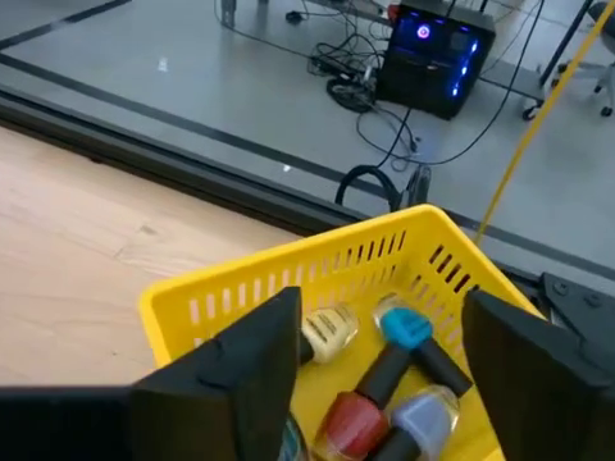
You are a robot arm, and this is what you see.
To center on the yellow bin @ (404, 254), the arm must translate right.
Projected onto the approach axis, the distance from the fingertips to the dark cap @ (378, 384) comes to 56 mm.
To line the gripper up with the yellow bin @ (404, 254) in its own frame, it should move 25 mm to the right and 36 mm down.
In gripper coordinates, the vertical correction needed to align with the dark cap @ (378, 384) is 75 mm down.
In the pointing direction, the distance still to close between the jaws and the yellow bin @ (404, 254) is 116 mm.
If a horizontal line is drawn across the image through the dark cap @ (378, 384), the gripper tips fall above it.
